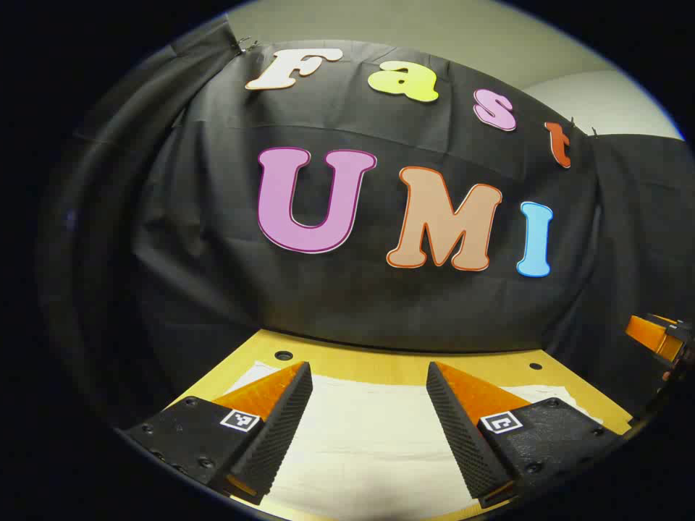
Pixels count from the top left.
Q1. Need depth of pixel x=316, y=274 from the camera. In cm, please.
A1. Estimated at 63.6 cm.

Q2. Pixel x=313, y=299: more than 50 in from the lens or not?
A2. no

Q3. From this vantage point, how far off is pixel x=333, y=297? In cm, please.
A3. 64.6 cm, roughly.

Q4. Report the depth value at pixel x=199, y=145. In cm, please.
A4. Somewhere near 56.9 cm.

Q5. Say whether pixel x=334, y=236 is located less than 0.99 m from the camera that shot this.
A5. yes

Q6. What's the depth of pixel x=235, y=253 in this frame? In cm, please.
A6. Depth: 64.8 cm.

